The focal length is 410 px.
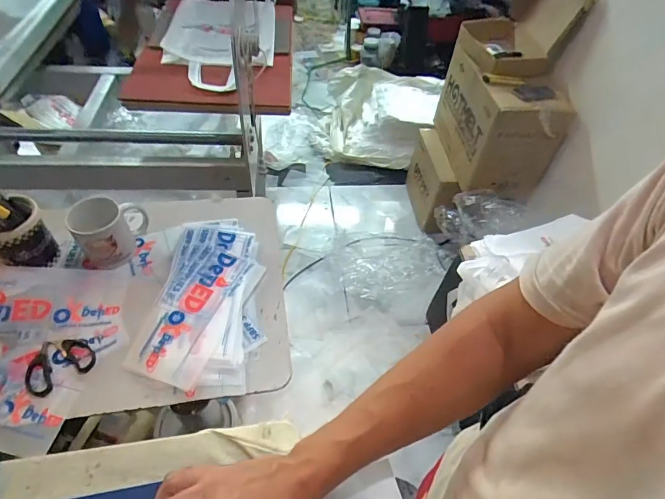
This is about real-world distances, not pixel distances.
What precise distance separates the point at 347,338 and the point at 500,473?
3.681 feet

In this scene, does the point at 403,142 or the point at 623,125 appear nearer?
the point at 623,125

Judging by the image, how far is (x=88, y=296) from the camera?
2.118ft

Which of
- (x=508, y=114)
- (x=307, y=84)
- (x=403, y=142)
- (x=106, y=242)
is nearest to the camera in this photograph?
(x=106, y=242)

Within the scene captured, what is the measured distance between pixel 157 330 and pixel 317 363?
827mm

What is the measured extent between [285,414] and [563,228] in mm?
988

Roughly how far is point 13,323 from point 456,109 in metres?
1.425

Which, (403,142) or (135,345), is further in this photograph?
(403,142)

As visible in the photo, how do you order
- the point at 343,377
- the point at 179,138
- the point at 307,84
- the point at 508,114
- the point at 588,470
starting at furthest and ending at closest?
1. the point at 307,84
2. the point at 343,377
3. the point at 508,114
4. the point at 179,138
5. the point at 588,470

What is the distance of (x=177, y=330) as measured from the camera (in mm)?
610

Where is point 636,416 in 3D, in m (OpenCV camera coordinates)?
(0.154, 0.084, 0.207)

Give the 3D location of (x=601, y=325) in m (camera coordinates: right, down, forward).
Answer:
(0.162, 0.046, 0.247)

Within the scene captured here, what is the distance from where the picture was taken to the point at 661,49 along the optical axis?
1210 mm

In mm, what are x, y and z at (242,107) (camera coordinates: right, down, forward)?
(-205, -322, 930)

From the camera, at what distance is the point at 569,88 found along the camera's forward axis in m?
1.234

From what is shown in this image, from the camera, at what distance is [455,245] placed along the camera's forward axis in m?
1.624

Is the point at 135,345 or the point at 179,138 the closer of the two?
the point at 135,345

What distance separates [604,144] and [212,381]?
57.05 inches

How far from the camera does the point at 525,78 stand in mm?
1307

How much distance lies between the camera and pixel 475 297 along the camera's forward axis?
994 mm

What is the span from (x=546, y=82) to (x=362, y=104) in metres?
0.978

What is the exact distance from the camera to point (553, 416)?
0.885 feet

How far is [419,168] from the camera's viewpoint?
1735 millimetres
